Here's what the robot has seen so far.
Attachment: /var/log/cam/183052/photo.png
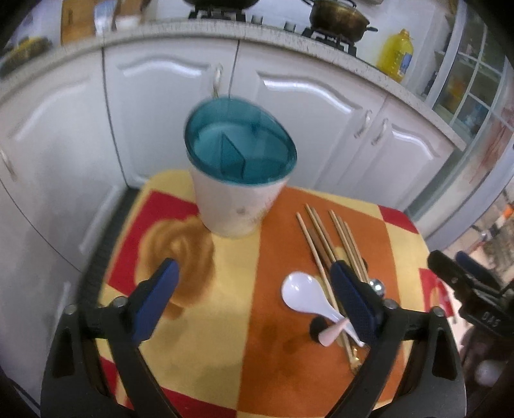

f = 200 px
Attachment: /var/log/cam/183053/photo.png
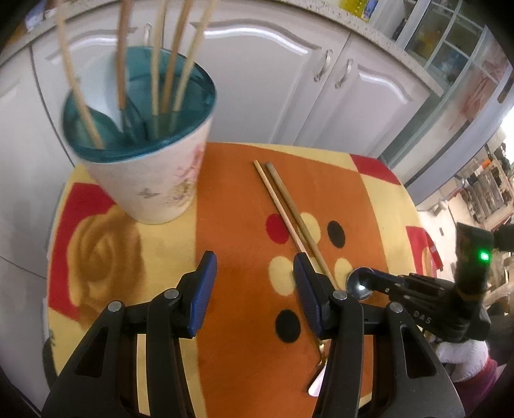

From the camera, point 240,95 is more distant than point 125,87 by 37 cm.
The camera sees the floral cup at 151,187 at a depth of 12 cm.
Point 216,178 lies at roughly 23 cm from the camera.
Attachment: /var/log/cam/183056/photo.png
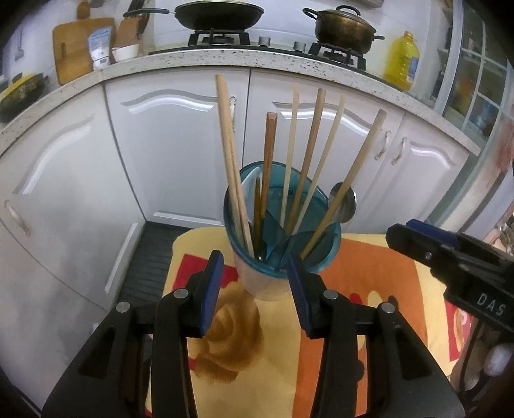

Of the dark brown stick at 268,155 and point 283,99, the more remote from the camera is point 283,99.
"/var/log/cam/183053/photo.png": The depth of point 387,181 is 33 cm.
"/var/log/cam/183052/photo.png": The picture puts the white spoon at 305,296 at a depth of 23 cm.
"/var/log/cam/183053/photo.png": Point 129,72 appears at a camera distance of 12 cm.
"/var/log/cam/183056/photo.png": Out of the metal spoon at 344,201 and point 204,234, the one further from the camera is point 204,234.
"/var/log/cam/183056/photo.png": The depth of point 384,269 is 29 cm.
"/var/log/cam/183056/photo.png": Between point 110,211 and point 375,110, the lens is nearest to point 375,110.
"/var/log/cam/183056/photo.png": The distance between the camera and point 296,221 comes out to 24 cm.
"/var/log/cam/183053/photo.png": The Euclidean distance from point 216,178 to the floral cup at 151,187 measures 12 cm.
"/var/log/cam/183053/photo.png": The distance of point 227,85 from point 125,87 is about 40 cm.
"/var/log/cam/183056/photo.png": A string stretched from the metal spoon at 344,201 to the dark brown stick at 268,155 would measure 9 cm.
